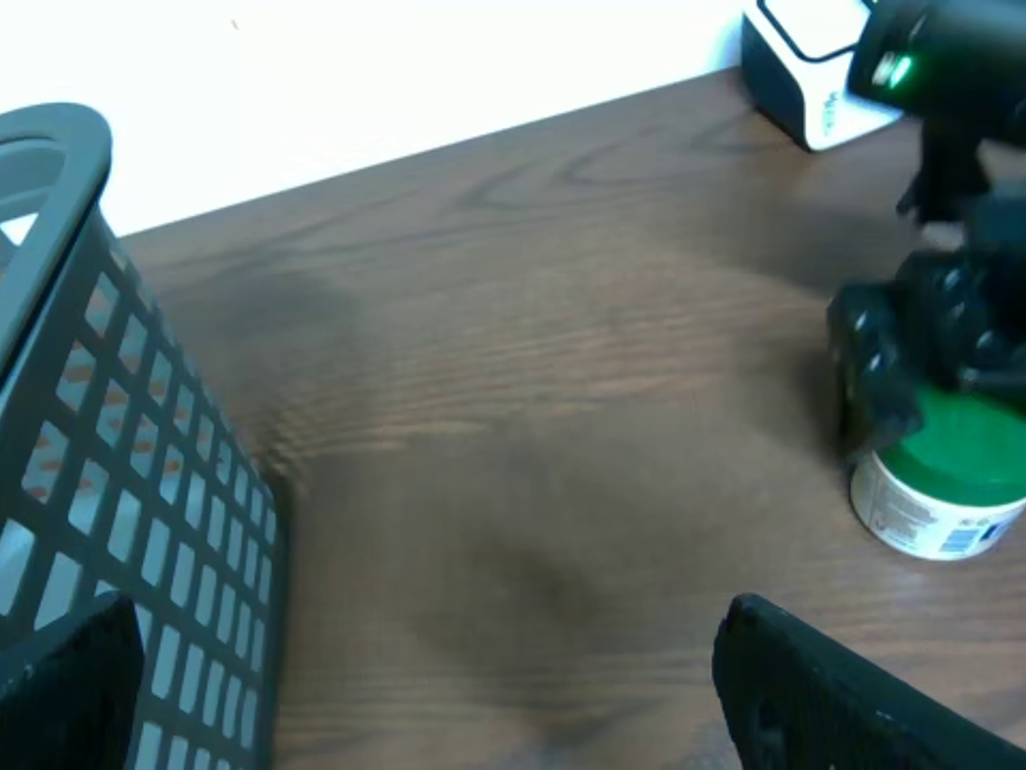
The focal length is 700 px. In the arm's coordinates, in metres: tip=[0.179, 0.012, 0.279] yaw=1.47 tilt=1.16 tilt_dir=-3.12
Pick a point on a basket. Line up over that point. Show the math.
Basket: pixel (86, 493)
Spot straight below the gripper: below the image
Gap right in the image ≈ -0.147 m
Gap up in the image ≈ 0.093 m
Image right, in the arm's axes = (cos(yaw), sin(yaw)) = (cos(1.47), sin(1.47)) = (0.101, 0.995)
Image up, in the arm's axes = (-sin(yaw), cos(yaw)) = (-0.995, 0.101)
Move = gap right * image right + gap up * image up = -0.147 * (0.101, 0.995) + 0.093 * (-0.995, 0.101) = (-0.107, -0.137) m
New position = tip + move = (0.179, 0.012) + (-0.107, -0.137) = (0.072, -0.125) m
Length of the move = sqrt((-0.107)^2 + (-0.137)^2) = 0.174 m
Lined up already (within 0.02 m)? 0.174 >= 0.02, so no
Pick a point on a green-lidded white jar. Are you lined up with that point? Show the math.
Green-lidded white jar: pixel (941, 490)
Spot straight below the gripper: below the image
Gap right in the image ≈ 0.174 m
Gap up in the image ≈ 0.120 m
Image right, in the arm's axes = (cos(yaw), sin(yaw)) = (cos(1.47), sin(1.47)) = (0.101, 0.995)
Image up, in the arm's axes = (-sin(yaw), cos(yaw)) = (-0.995, 0.101)
Move = gap right * image right + gap up * image up = 0.174 * (0.101, 0.995) + 0.120 * (-0.995, 0.101) = (-0.102, 0.185) m
New position = tip + move = (0.179, 0.012) + (-0.102, 0.185) = (0.077, 0.197) m
Length of the move = sqrt((-0.102)^2 + 0.185^2) = 0.211 m
Lined up (within 0.02 m)? 0.211 >= 0.02, so no
